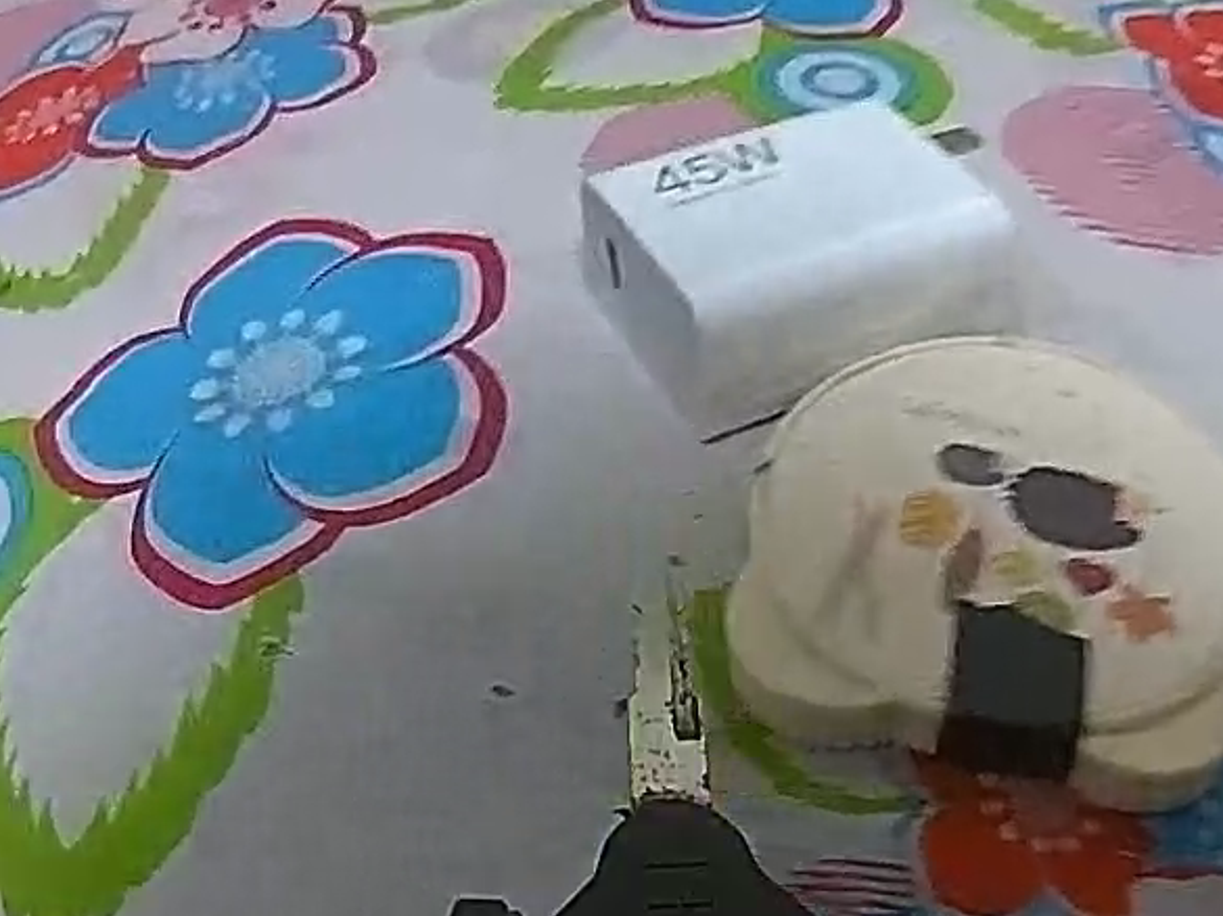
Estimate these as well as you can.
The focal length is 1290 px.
Q: Judging by the image, how wide do you think the white charger is?
A: 0.093 meters B: 0.136 meters C: 0.064 meters
A: C
Q: The white charger is how far from the camera?
A: 0.183 meters B: 0.309 meters
A: A
Q: What's the distance to the beige bear-shaped compact from the camera position?
A: 0.166 meters B: 0.254 meters
A: A
